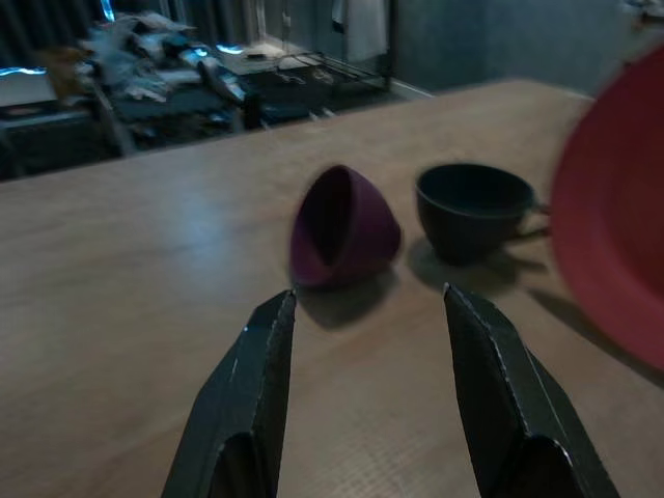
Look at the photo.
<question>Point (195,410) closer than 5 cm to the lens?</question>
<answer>no</answer>
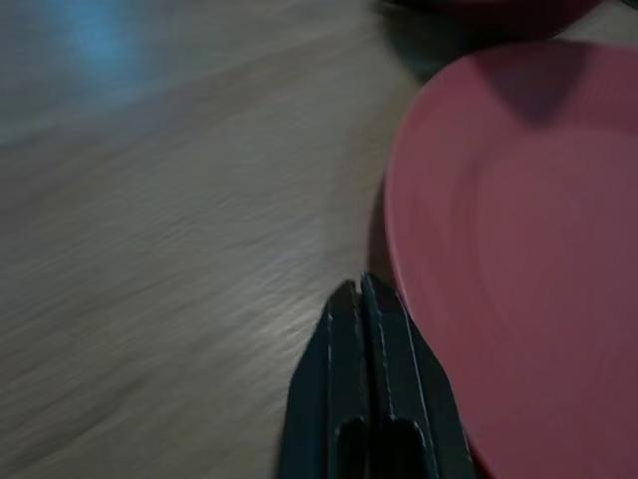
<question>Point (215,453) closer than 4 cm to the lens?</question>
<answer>no</answer>
